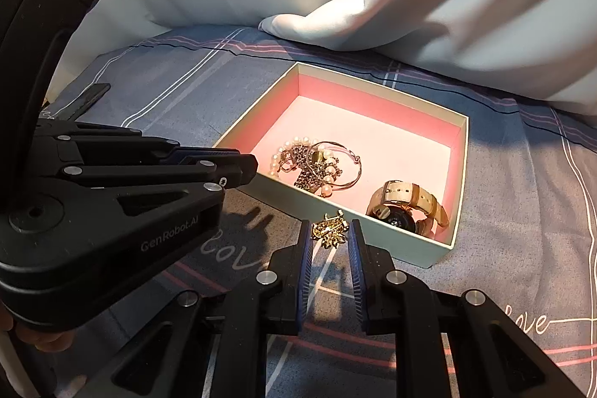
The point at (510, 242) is 0 in above the bed.
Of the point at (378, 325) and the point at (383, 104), the point at (383, 104) is lower.
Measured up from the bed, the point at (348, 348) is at 0 in.
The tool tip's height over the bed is 3 in.
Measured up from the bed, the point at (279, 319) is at 5 in.
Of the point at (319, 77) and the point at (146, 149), the point at (146, 149) is higher.
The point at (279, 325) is 5 in above the bed.
